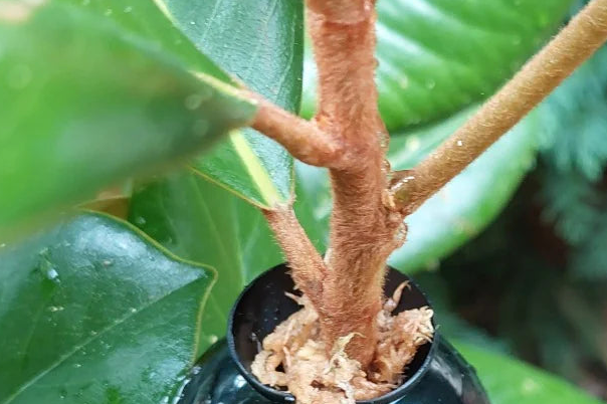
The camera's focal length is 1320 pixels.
Q: I'm wondering how far the fuzzy brown stem seen at column 344, row 77 is from the brown moss packing seen at column 336, row 369. In m, please. Just the number.
A: 0.064
Q: What's the depth to the brown moss packing seen at column 336, row 369, in m? Just the number.
A: 0.253
Q: Depth reading at pixel column 280, row 355, in m? Just the number.
A: 0.266
Q: Which is farther from the spot the photo was taken from, the fuzzy brown stem seen at column 344, row 77 or pixel column 109, row 310?
A: pixel column 109, row 310
Q: Determine whether pixel column 335, row 63 is located at a distance greater than 0.3 meters from the camera. (Y/N)
A: N
Q: Quick check: how far is pixel column 19, row 315 from pixel column 335, row 63, in m? Just the number.
A: 0.111
Q: I'd like the distance from the camera to pixel column 19, row 315. In m, please. Just the number.
A: 0.289
